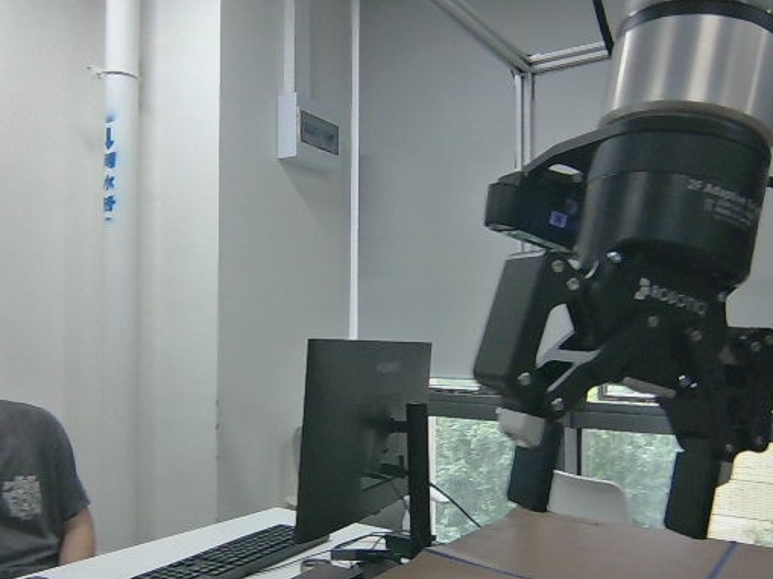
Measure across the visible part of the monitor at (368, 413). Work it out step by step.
Physical span ~ 31.8 cm
Opposite edges: (364, 518), (371, 340)
Span in the image = sqrt((371 - 364)**2 + (518 - 340)**2) = 178 px
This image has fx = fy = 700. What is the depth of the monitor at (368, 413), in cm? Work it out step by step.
Depth = focal length * physical span / span in the image = 700 * 31.8 / 178 = 125.1 cm
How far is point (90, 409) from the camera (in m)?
2.663
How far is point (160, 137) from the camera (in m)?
2.605
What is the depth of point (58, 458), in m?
1.682
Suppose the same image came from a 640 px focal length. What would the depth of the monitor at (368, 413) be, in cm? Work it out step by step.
Depth = focal length * physical span / span in the image = 640 * 31.8 / 178 = 114.3 cm
